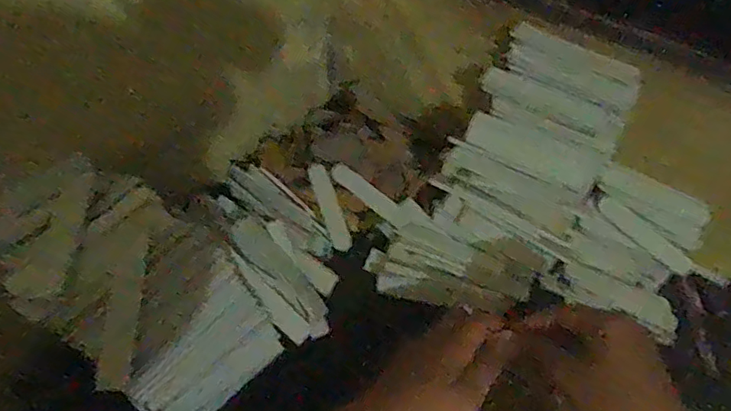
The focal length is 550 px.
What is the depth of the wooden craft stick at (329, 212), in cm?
52.0
